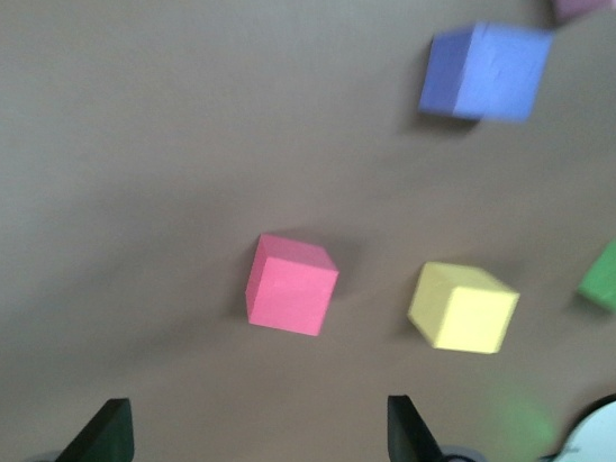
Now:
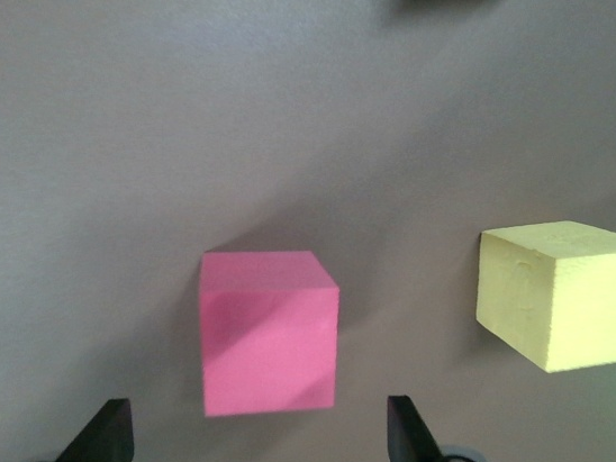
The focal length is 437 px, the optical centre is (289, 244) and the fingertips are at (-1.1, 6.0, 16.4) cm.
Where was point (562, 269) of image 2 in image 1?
[457, 293]
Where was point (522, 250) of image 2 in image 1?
[442, 277]
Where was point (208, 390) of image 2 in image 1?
[254, 309]
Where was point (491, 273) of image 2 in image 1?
[424, 287]
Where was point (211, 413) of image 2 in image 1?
[253, 322]
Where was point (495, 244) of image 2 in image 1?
[430, 271]
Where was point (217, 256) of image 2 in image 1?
[270, 237]
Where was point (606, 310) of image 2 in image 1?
[475, 321]
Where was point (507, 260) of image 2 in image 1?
[433, 281]
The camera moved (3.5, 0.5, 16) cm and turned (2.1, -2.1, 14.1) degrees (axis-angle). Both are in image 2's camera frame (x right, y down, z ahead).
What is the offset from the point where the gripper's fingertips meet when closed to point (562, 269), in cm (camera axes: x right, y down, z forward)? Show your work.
Match in image 1: (457, 293)
Lens distortion: small
Corrected for the turn = (457, 293) rotated by (-2.1, 2.1, -14.1) degrees = (485, 265)
Disparity in x = 485 - 562 = -77 px
Pixels from centre = 485 - 289 = 196 px
Depth = (focal length × move right - pixels from centre × move ahead) / disparity = (437 × 3.5 - 196 × 16) / (-77) = (1529.5 - 3136) / (-77) = -1606.5 / (-77) = 20.9 cm
Right of the camera = (x - centre x) × depth / focal length = (562 - 289) × 20.9 / 437 = 13.1 cm
Down from the camera = (y - centre y) × depth / focal length = (269 - 244) × 20.9 / 437 = 1.2 cm
Offset = (right, down, depth) - fingertips = (13.1, 1.2, 20.9) - (-1.1, 6.0, 16.4) = (14.2, -4.8, 4.5) cm
Between the fingers? no
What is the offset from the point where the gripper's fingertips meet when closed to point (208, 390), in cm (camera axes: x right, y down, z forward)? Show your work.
Match in image 1: (254, 309)
Lens distortion: small
Corrected for the turn = (254, 309) rotated by (-2.1, 2.1, -14.1) degrees = (289, 330)
Disparity in x = 289 - 208 = 81 px
Pixels from centre = 289 - 289 = 0 px
Depth = (focal length × move right - pixels from centre × move ahead) / disparity = (437 × 3.5 - 0 × 16) / 81 = (1529.5 - 0) / 81 = 1529.5 / 81 = 18.9 cm
Right of the camera = (x - centre x) × depth / focal length = (208 - 289) × 18.9 / 437 = -3.5 cm
Down from the camera = (y - centre y) × depth / focal length = (390 - 244) × 18.9 / 437 = 6.3 cm
Offset = (right, down, depth) - fingertips = (-3.5, 6.3, 18.9) - (-1.1, 6.0, 16.4) = (-2.4, 0.3, 2.5) cm
Between the fingers? no
